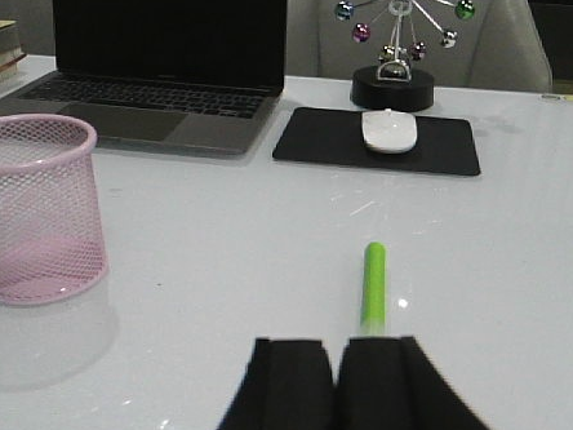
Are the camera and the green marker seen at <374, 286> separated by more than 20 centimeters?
Yes.

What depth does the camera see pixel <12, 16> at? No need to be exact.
120 centimeters.

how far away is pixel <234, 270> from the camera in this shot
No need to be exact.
46 centimeters.

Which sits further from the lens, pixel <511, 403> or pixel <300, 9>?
Pixel <300, 9>.

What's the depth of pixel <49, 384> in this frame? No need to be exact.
36 centimeters.

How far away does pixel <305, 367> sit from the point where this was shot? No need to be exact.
11 centimeters.

